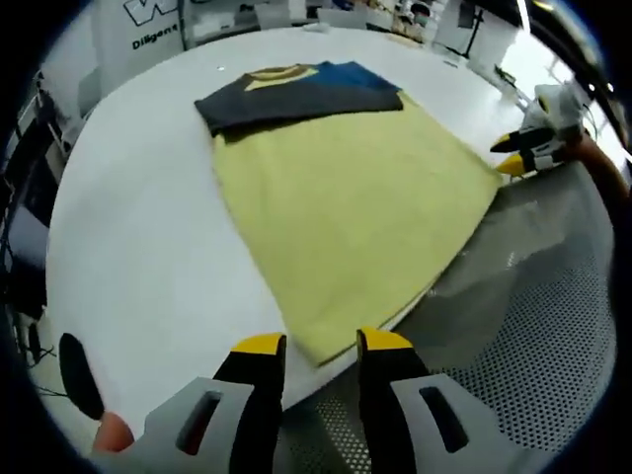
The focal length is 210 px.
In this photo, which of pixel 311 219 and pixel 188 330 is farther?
pixel 311 219

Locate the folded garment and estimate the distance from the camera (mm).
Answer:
[297, 89], 271 mm

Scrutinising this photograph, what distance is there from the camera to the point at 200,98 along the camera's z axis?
0.865 feet

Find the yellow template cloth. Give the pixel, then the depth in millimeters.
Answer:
(346, 206), 184 millimeters

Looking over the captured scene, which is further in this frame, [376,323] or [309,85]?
[309,85]

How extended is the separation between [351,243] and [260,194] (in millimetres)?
90

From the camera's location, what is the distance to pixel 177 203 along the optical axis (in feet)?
0.557

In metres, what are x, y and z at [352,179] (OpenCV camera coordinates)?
(0.031, -0.056, 0.199)

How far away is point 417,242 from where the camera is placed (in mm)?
175

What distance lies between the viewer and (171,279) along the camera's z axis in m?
0.139

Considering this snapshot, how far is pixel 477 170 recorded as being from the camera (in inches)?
9.53

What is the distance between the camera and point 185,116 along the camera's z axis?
23.8 cm

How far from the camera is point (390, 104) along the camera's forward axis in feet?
0.919

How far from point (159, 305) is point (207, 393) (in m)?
0.122

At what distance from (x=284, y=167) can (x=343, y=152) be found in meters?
0.067

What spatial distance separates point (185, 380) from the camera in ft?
0.346

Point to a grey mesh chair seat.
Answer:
(513,326)

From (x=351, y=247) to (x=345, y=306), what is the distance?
0.048 metres

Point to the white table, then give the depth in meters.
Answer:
(139, 247), 0.146 meters

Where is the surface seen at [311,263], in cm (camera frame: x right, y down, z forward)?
(-0.7, 2.0, 15.8)

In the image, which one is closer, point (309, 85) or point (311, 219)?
point (311, 219)
